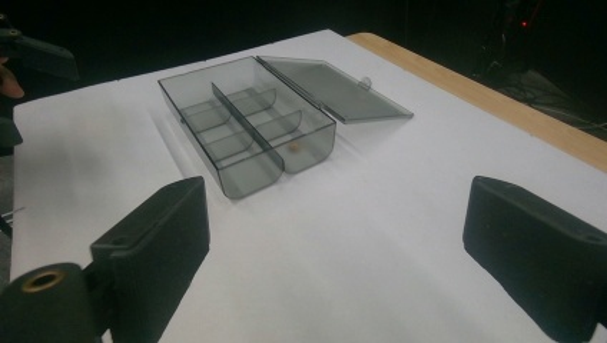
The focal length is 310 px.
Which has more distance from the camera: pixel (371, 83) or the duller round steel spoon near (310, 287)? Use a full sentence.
There isn't a duller round steel spoon in this view.
Give a pixel on the box, and its distance along the optical axis in mm.
(244, 122), 350 mm
From this vantage point, how far off is pixel (557, 26)? [mm] Tell me briefly.
1255 mm.
